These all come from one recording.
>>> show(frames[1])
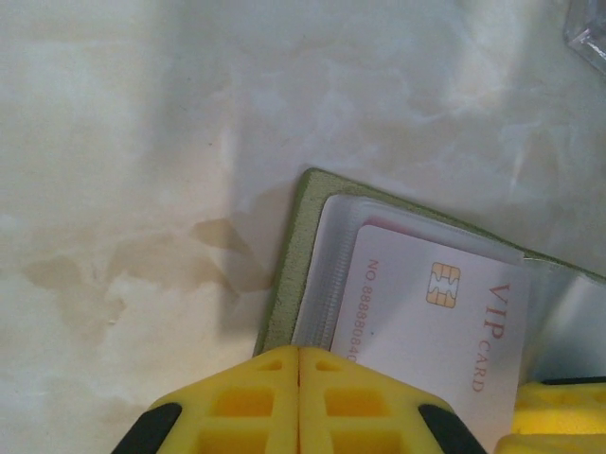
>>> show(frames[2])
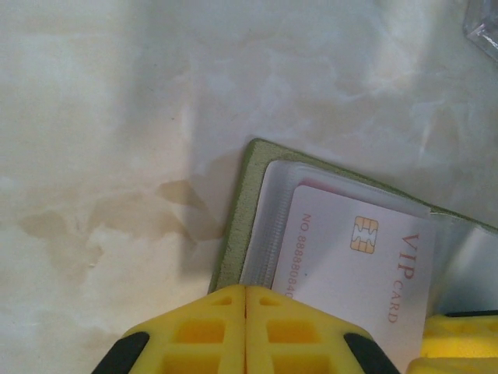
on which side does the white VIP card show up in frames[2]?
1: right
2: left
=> 1
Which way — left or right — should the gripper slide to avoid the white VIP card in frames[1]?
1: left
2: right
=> 1
